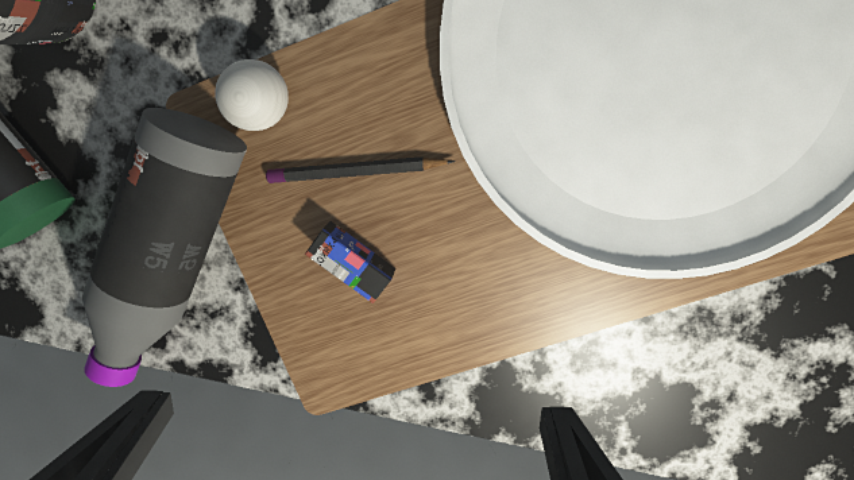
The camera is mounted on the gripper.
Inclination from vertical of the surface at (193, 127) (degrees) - 0 degrees
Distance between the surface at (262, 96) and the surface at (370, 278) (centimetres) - 12 centimetres
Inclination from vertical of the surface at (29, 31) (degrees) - 2 degrees
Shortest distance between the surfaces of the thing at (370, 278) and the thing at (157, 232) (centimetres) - 5 centimetres
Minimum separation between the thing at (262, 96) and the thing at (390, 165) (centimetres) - 3 centimetres
